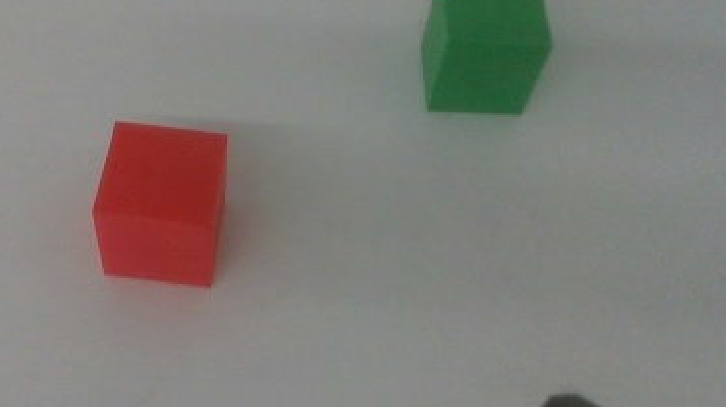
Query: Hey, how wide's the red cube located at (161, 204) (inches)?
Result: 2.1 in
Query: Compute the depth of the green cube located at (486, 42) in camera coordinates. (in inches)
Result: 16.9 in
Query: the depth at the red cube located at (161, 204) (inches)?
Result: 14.5 in
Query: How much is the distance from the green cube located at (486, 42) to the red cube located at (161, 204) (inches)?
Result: 7.2 in
